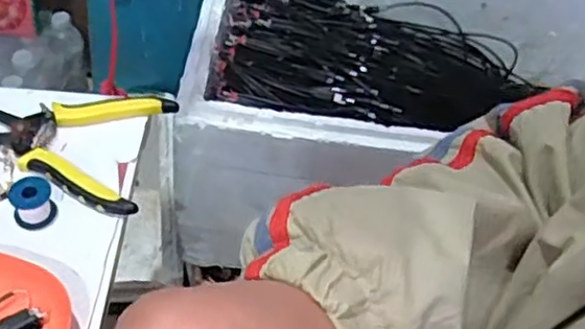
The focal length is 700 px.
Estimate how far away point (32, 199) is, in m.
0.491
